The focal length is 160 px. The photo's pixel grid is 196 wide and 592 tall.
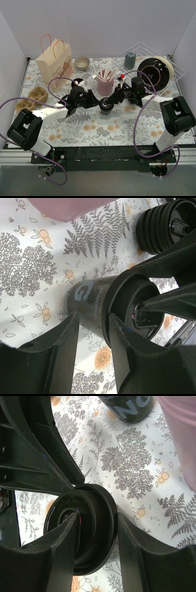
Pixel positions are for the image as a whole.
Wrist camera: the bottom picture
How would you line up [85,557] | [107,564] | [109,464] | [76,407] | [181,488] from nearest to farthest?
[85,557] < [181,488] < [107,564] < [109,464] < [76,407]

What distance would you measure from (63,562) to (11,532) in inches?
15.13

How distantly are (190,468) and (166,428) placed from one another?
12.8cm

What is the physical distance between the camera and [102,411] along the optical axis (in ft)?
1.102

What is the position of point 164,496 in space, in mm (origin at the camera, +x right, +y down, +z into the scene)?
(90, 4, 214)

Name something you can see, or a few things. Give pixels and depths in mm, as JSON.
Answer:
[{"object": "glossy black round lid", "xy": [91, 502], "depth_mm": 140}]

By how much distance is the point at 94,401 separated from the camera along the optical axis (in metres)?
0.364

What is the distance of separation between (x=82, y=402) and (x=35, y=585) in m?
0.420

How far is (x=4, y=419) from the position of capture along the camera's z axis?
0.145m

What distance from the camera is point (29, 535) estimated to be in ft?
1.163

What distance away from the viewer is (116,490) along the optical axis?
0.259 metres

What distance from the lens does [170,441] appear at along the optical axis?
23.2cm

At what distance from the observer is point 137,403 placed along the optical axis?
23.3 centimetres

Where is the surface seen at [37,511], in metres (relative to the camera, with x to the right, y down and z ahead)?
(-0.139, 0.039, 0.365)

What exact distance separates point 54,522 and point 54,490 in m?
0.035

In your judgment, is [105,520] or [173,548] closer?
[173,548]

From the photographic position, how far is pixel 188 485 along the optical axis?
0.200 meters

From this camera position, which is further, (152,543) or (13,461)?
(13,461)
